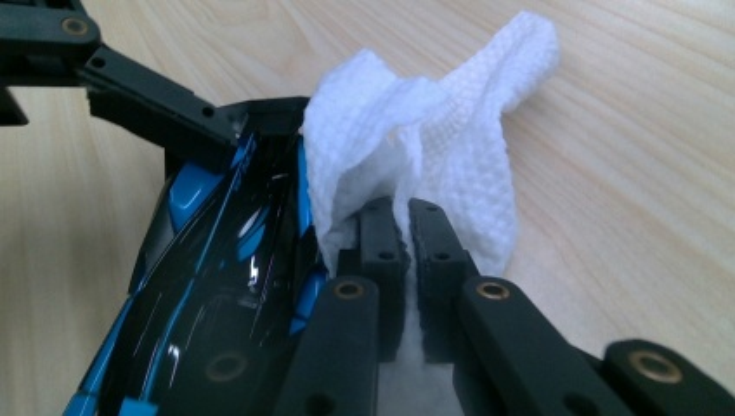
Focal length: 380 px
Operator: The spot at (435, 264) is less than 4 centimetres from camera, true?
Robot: No.
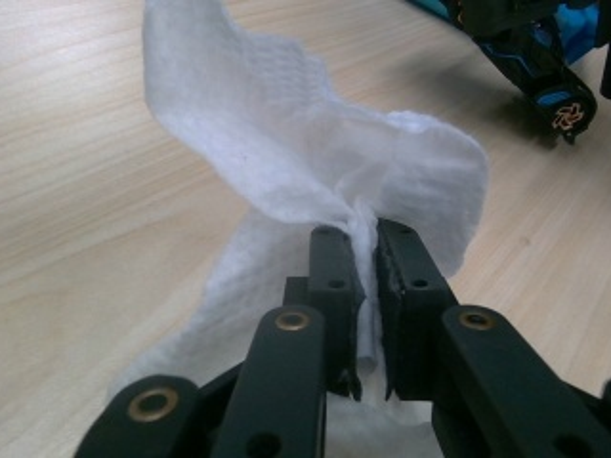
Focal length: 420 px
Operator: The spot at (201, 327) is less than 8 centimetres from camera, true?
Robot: No.
